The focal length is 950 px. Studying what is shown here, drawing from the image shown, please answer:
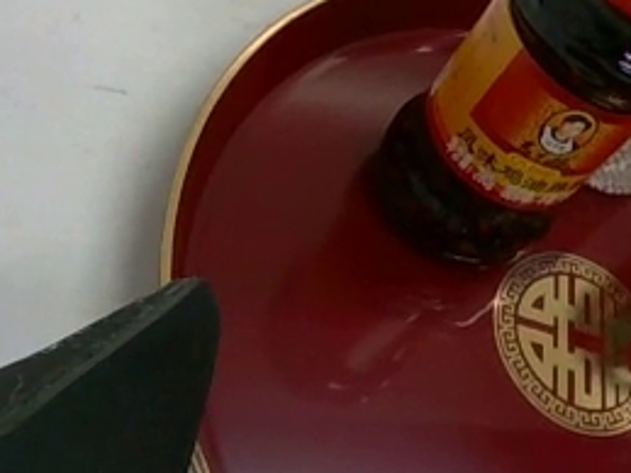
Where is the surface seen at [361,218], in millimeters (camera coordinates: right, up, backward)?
(16, 6, -322)

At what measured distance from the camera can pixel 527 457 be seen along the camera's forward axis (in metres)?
0.298

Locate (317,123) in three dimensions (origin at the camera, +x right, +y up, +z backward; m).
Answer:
(0.002, 0.040, -0.334)

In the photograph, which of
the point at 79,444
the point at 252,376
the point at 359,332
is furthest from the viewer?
the point at 359,332

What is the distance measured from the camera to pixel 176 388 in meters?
0.138

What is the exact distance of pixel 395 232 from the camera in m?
0.323

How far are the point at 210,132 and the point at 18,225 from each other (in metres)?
0.060

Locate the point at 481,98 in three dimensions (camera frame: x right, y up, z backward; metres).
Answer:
(0.047, 0.039, -0.267)

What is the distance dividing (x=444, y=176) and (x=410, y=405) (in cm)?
7.1

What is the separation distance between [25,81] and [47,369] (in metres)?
0.216

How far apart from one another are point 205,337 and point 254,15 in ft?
0.734

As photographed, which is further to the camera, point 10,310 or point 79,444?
point 10,310

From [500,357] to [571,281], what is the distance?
48 mm

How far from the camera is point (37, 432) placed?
0.097 meters

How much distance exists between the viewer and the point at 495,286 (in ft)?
1.073

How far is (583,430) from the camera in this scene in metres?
0.310

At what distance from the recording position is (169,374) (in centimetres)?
13.4

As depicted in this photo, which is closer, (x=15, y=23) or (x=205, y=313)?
(x=205, y=313)

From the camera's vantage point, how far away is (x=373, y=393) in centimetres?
29.1

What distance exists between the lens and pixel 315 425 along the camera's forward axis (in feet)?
0.917

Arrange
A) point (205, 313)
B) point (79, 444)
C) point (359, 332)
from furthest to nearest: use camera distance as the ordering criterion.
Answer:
point (359, 332) > point (205, 313) > point (79, 444)

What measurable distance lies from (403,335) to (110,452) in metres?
0.196

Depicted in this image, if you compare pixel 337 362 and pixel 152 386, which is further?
pixel 337 362
